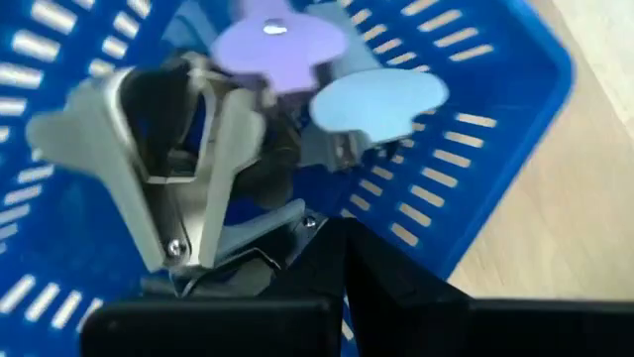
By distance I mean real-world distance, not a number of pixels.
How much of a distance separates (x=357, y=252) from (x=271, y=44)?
68 millimetres

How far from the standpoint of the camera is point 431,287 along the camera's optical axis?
0.203ft

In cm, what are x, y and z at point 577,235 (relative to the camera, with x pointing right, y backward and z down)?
(11.3, -13.8, 2.4)

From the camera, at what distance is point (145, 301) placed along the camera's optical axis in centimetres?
3.6

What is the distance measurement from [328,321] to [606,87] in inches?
6.48

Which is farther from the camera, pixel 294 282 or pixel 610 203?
pixel 610 203

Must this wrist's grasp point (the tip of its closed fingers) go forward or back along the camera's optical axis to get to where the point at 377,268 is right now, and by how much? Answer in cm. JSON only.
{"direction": "back", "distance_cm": 3.9}

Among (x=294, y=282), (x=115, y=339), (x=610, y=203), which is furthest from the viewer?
(x=610, y=203)

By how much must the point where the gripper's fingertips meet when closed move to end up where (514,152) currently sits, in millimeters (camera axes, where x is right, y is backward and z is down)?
(59, -3, -28)

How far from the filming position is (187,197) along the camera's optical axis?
99 millimetres

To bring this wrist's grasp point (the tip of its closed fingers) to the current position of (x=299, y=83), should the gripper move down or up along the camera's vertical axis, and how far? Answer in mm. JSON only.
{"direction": "up", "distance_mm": 48}

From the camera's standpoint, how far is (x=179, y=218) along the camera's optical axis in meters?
0.098

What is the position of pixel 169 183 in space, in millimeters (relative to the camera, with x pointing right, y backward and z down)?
(-45, -99, 2)

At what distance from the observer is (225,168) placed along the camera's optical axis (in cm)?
10.0

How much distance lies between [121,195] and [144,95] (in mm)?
31

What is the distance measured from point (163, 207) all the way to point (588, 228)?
0.555 feet

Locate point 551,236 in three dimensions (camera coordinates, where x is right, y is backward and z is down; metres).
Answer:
(0.101, -0.138, 0.025)

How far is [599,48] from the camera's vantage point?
13.3 cm

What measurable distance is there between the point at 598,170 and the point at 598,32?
5.7cm

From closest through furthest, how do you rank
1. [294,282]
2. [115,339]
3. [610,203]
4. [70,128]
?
[115,339] → [294,282] → [70,128] → [610,203]

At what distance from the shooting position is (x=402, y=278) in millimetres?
65

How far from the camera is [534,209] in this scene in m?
0.137

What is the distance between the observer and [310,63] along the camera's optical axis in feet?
0.329

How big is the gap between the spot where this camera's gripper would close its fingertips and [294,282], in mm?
48

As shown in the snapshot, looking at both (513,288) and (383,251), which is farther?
(513,288)

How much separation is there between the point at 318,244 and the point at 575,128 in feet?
0.415

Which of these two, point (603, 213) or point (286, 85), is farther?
point (603, 213)
